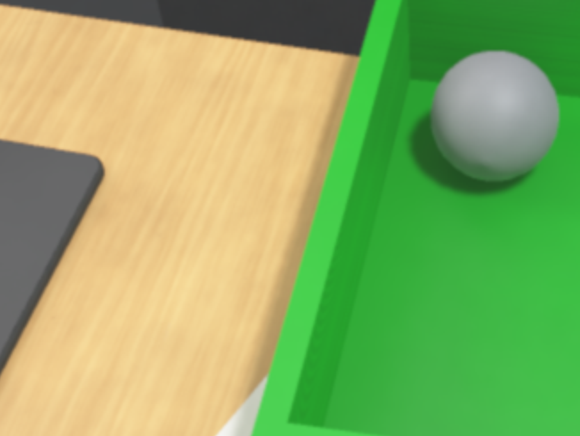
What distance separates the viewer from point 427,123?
0.687 m

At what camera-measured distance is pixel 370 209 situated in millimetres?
628

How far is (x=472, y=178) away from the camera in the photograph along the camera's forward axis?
65.7 centimetres

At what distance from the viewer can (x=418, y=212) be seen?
0.646m
